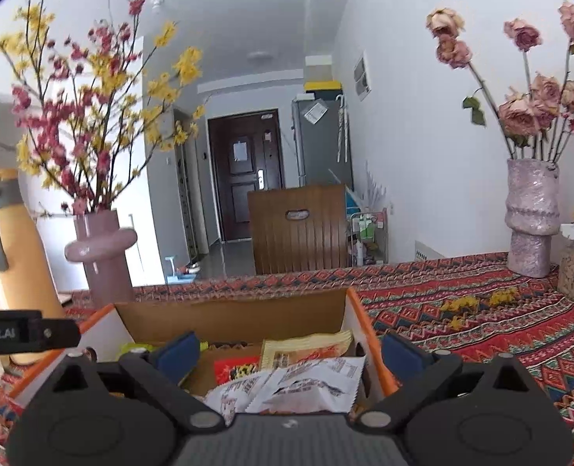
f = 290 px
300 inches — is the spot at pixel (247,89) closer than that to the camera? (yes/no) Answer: yes
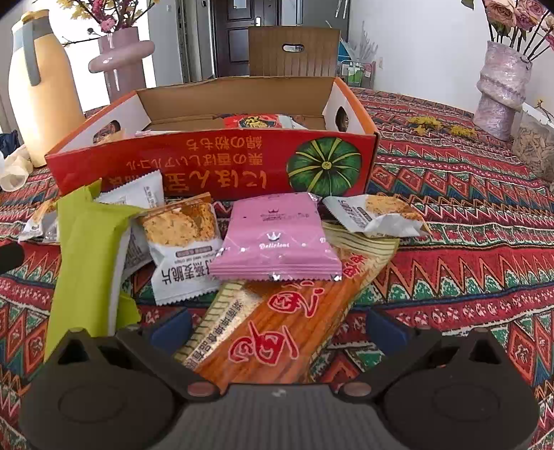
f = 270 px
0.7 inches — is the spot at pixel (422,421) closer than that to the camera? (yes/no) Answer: no
